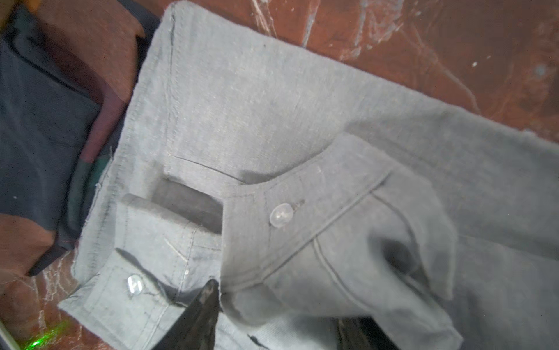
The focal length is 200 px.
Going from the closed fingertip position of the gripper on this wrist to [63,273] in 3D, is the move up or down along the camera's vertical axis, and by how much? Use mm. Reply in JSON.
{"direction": "down", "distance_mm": 34}

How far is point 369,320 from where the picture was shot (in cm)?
6.7

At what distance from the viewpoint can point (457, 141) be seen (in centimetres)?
10.1

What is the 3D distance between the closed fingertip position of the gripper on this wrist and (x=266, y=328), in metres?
0.045

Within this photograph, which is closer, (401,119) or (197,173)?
(401,119)

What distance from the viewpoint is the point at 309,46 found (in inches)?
4.90

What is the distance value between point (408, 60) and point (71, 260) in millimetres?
299

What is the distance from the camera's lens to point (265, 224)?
0.306 feet

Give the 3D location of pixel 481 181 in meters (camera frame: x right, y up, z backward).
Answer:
(0.107, -0.002, -0.100)

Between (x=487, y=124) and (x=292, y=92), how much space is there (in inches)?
3.92

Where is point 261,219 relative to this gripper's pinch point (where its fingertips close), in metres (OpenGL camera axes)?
(-0.004, 0.031, -0.004)

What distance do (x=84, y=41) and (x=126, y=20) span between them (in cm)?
3.8

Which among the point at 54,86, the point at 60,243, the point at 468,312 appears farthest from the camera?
the point at 60,243

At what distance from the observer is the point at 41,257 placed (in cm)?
16.1

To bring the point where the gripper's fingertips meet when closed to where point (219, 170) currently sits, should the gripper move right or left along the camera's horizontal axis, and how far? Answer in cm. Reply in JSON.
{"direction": "left", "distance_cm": 3.5}

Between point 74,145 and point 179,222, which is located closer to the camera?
point 179,222

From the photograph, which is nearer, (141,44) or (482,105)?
(482,105)

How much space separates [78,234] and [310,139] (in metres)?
0.208

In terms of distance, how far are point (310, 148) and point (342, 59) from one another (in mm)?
55

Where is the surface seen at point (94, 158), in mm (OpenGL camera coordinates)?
(-134, 13, -148)

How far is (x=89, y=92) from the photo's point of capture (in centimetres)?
14.5

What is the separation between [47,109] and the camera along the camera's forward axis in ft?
0.431

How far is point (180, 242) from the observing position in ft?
0.377

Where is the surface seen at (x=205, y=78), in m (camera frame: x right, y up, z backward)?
(-0.043, 0.060, -0.129)

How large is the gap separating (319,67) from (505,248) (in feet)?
0.412

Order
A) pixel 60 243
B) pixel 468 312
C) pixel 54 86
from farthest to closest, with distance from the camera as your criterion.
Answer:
pixel 60 243 > pixel 54 86 > pixel 468 312

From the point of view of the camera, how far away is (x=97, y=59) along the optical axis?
0.141 m
